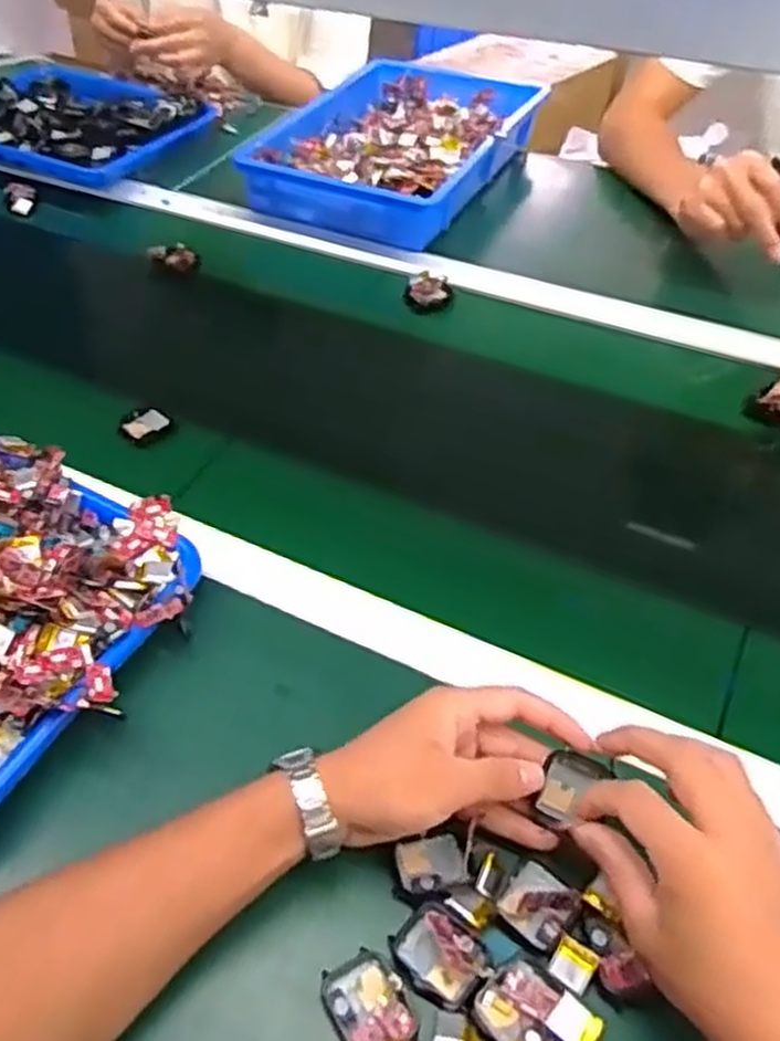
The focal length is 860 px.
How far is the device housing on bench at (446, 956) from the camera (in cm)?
43.5
